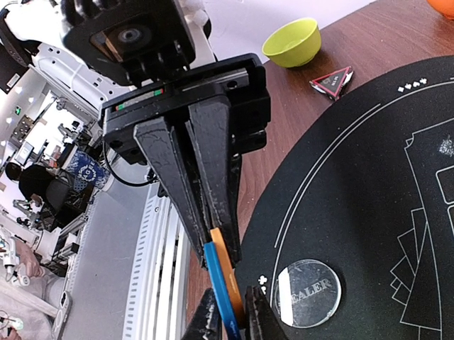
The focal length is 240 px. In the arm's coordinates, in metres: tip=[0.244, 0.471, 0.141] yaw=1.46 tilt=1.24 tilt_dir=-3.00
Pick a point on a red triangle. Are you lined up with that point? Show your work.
Red triangle: pixel (334, 81)
Going straight down, the gripper lands at: (322, 314)
Gap right in the image ≈ 0.096 m
Gap up in the image ≈ 0.266 m
Image right, in the arm's axes = (cos(yaw), sin(yaw)) = (cos(1.46), sin(1.46)) = (0.111, 0.994)
Image up, in the arm's axes = (-sin(yaw), cos(yaw)) = (-0.994, 0.111)
Move = gap right × image right + gap up × image up = 0.096 × (0.111, 0.994) + 0.266 × (-0.994, 0.111) = (-0.254, 0.125) m
New position = tip + move = (0.244, 0.471) + (-0.254, 0.125) = (-0.010, 0.596) m
Length of the move = √((-0.254)² + 0.125²) = 0.283 m
Lined up (within 0.02 m)? 0.283 ≥ 0.02, so no
